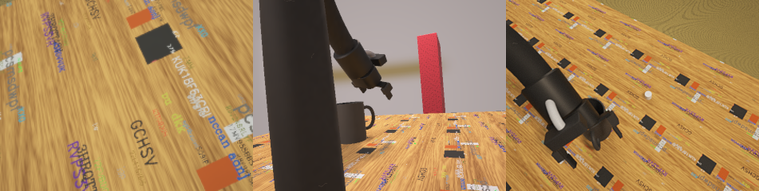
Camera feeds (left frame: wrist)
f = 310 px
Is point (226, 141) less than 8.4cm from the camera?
no

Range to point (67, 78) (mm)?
299mm

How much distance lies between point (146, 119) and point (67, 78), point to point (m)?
0.094m

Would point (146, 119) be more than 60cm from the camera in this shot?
no

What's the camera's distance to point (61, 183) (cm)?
24.0cm

